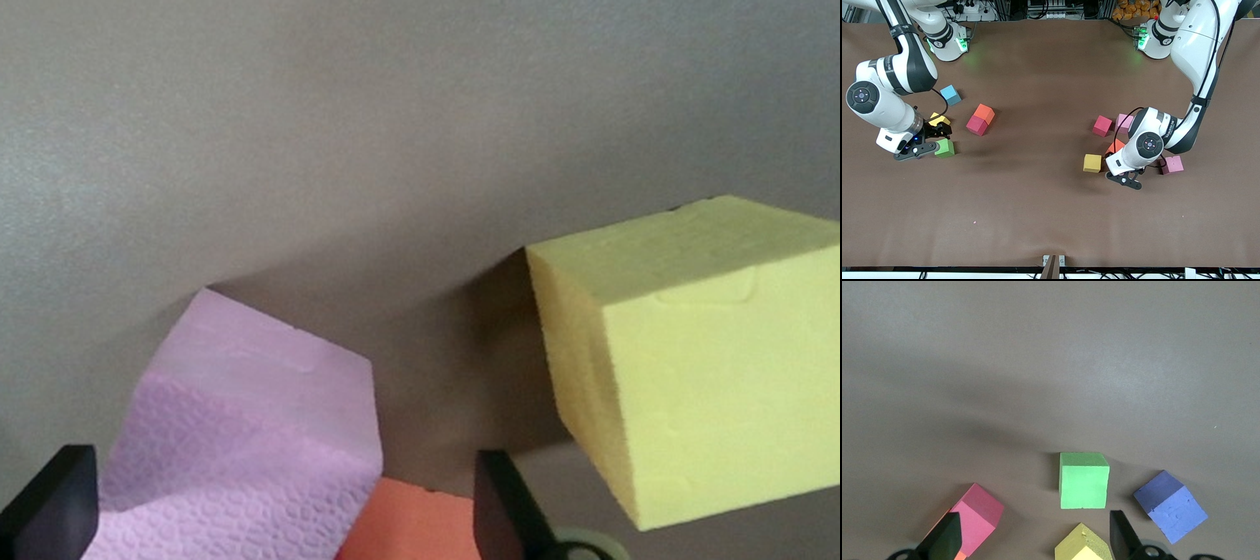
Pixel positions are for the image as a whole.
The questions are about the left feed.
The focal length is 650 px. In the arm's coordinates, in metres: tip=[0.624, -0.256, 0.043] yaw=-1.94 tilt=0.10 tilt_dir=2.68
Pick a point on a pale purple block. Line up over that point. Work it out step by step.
Pale purple block: pixel (241, 472)
Spot straight below the gripper: (286, 483)
Error right in the image ≈ -0.008 m
Error up in the image ≈ 0.013 m
Image right, in the arm's axes = (cos(yaw), sin(yaw)) = (cos(-1.94), sin(-1.94)) = (-0.361, -0.933)
Image up, in the arm's axes = (-sin(yaw), cos(yaw)) = (0.933, -0.361)
Move = error right × image right + error up × image up = -0.008 × (-0.361, -0.933) + 0.013 × (0.933, -0.361) = (0.015, 0.003) m
New position = tip + move = (0.624, -0.256) + (0.015, 0.003) = (0.639, -0.253) m
Distance to move = √(0.015² + 0.003²) = 0.015 m
Already lined up (within 0.02 m)? 0.015 < 0.02, so yes
